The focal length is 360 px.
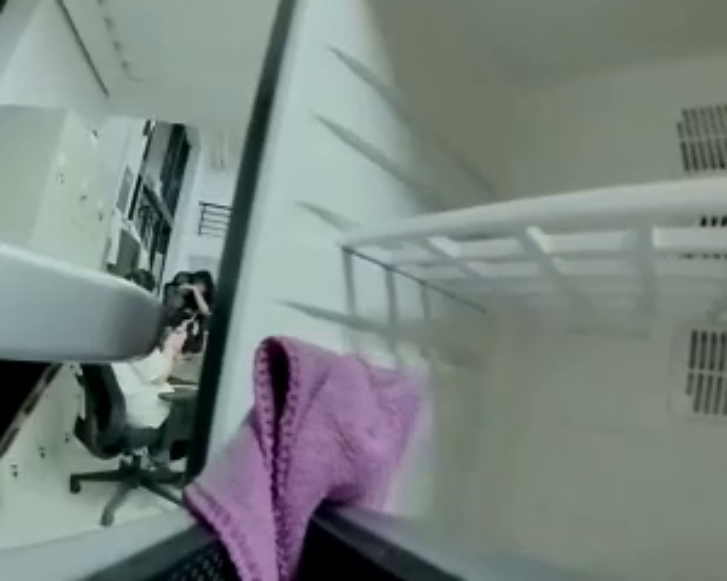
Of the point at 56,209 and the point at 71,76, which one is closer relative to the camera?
the point at 56,209

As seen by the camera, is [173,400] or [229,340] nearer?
[229,340]

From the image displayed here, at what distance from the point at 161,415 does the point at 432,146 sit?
1.589 m

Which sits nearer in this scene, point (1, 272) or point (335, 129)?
point (1, 272)

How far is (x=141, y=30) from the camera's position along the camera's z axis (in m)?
1.875

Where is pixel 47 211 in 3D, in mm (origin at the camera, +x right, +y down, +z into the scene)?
(-1285, -361, 1157)

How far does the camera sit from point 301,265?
142mm

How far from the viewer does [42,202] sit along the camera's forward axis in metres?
1.110

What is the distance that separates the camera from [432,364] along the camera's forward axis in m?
0.212

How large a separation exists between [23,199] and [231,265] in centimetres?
165.3

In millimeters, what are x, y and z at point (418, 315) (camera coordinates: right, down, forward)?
(29, 13, 199)

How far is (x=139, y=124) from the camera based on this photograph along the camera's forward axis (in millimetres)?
3074

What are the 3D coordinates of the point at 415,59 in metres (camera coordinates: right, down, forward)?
(0.035, -0.137, 0.204)

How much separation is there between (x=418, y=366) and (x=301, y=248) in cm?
9.8

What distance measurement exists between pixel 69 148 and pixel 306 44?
176.2 centimetres

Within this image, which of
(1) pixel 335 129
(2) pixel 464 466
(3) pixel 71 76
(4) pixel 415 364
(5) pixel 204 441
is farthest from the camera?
(3) pixel 71 76

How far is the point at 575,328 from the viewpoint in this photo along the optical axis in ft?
0.784

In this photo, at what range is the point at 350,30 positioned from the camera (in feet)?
0.543

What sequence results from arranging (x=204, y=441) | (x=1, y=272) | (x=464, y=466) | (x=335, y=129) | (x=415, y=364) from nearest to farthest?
1. (x=1, y=272)
2. (x=204, y=441)
3. (x=335, y=129)
4. (x=415, y=364)
5. (x=464, y=466)

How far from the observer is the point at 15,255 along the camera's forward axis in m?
0.062

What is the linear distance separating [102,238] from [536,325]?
2.312 metres

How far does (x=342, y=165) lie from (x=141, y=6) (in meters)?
2.632

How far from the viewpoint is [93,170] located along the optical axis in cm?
154.7
